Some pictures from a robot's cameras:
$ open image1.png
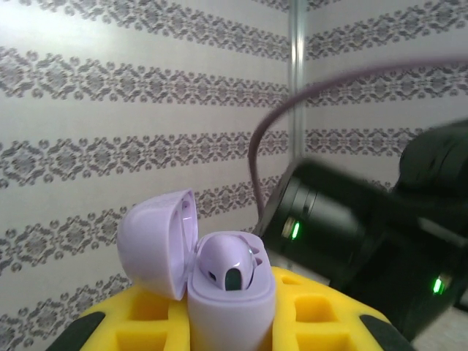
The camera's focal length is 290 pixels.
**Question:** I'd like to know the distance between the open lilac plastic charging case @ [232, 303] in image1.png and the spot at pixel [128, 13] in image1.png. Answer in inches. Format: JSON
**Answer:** {"value_in": 23.8}

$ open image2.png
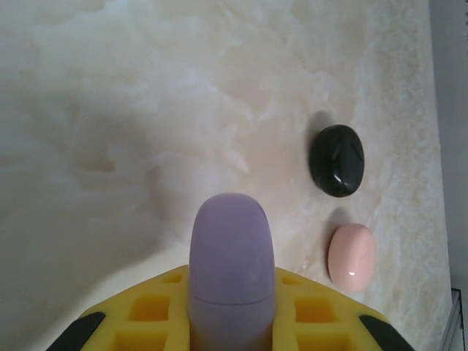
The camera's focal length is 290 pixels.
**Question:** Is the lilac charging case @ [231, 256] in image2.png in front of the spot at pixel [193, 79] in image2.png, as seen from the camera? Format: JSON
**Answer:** {"value": true}

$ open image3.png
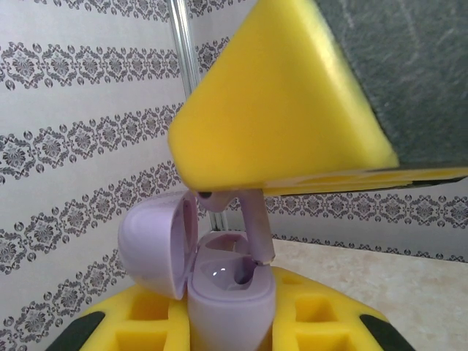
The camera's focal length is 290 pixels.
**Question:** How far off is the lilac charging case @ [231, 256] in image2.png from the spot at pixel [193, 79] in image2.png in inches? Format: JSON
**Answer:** {"value_in": 3.5}

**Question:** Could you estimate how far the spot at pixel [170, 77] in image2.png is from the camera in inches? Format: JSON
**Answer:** {"value_in": 4.7}

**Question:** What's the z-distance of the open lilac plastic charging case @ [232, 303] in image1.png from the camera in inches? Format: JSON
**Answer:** {"value_in": 2.3}

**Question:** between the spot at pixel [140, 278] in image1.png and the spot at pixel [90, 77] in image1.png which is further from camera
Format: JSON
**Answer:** {"value": "spot at pixel [90, 77] in image1.png"}

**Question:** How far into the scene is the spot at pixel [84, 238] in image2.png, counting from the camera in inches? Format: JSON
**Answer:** {"value_in": 3.7}

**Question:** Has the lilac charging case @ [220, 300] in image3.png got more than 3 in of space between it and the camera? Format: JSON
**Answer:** {"value": false}

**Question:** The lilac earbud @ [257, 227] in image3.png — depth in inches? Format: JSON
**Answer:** {"value_in": 2.9}

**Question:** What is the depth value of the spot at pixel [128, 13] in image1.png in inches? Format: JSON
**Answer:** {"value_in": 20.8}

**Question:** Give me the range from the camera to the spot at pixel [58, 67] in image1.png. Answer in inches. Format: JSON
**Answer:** {"value_in": 18.2}

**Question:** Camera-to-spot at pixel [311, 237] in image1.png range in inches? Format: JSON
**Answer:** {"value_in": 6.4}

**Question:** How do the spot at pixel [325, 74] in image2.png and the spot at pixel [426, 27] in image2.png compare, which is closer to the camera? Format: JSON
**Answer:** {"value": "spot at pixel [325, 74] in image2.png"}

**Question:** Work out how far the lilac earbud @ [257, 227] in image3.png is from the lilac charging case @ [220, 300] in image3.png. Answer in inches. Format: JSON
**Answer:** {"value_in": 0.9}

